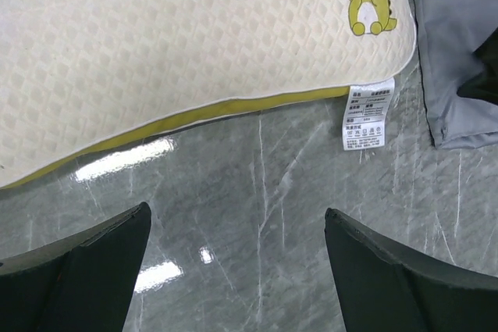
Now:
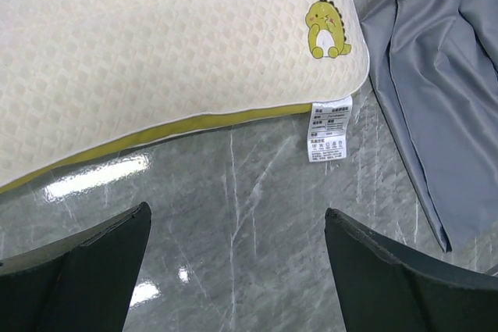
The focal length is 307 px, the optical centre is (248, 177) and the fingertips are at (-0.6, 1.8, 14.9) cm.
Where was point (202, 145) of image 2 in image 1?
[229, 132]
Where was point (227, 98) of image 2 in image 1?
[257, 81]
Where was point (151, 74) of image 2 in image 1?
[176, 56]
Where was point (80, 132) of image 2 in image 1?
[102, 119]
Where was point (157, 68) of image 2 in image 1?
[182, 49]
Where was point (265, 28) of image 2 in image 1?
[300, 2]
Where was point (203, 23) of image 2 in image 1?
out of view
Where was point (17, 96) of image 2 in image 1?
[38, 82]
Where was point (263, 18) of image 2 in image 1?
out of view
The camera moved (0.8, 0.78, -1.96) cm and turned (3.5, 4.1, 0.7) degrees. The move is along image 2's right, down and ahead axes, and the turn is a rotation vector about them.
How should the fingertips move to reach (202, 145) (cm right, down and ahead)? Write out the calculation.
Match in image 1: (229, 132)
Lens distortion: small
Corrected for the turn = (229, 132) rotated by (-3.5, -4.1, -0.7) degrees = (207, 151)
Disparity in y = 151 - 145 = 6 px, too small to triangulate
Estimated depth: about 35.7 cm
Right of the camera = (x - centre x) * depth / focal length = (202 - 248) * 35.7 / 307 = -5.3 cm
Down from the camera = (y - centre y) * depth / focal length = (145 - 177) * 35.7 / 307 = -3.7 cm
Offset = (right, down, depth) - fingertips = (-5.3, -3.7, 35.7) - (-0.6, 1.8, 14.9) = (-4.7, -5.5, 20.8) cm
If I closed now, would that point be between the fingertips? no
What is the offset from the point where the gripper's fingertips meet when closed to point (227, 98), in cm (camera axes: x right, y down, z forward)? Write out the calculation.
Match in image 1: (257, 81)
Lens distortion: small
Corrected for the turn = (257, 81) rotated by (-3.5, -4.1, -0.7) degrees = (234, 101)
Disparity in x = 234 - 227 = 7 px, too small to triangulate
Estimated depth: about 29.9 cm
Right of the camera = (x - centre x) * depth / focal length = (227 - 248) * 29.9 / 307 = -2.0 cm
Down from the camera = (y - centre y) * depth / focal length = (98 - 177) * 29.9 / 307 = -7.7 cm
Offset = (right, down, depth) - fingertips = (-2.0, -7.7, 29.9) - (-0.6, 1.8, 14.9) = (-1.4, -9.5, 15.0) cm
If I closed now, would that point be between the fingertips? no
